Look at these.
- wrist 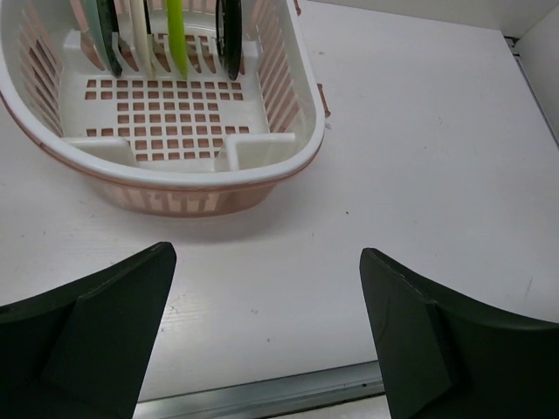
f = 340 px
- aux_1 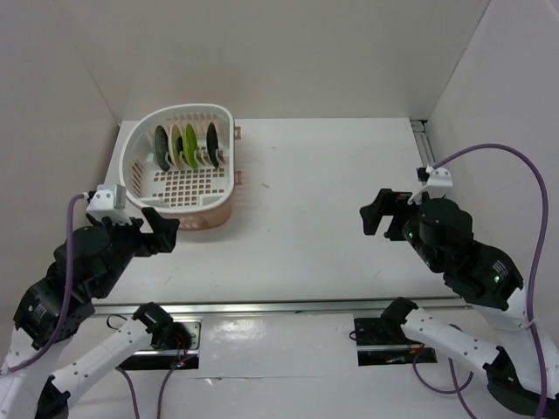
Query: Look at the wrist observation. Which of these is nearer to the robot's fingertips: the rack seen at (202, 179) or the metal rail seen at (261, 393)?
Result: the rack
